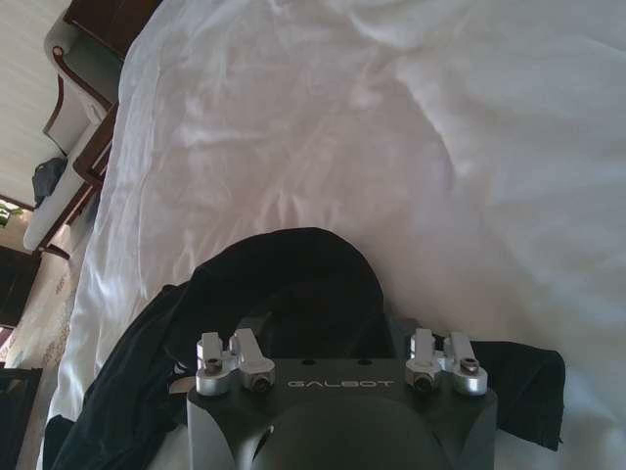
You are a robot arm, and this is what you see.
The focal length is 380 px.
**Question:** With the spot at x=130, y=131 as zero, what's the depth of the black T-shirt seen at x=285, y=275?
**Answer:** -24.0 inches

